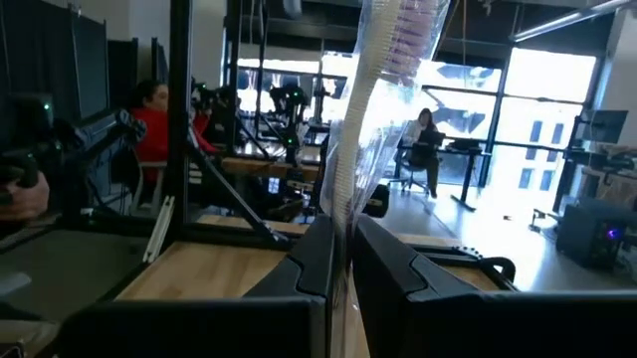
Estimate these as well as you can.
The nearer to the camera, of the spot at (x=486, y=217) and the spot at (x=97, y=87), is the spot at (x=97, y=87).
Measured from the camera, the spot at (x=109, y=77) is 3.34 m away.
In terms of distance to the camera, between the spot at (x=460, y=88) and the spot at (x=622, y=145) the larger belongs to the spot at (x=460, y=88).
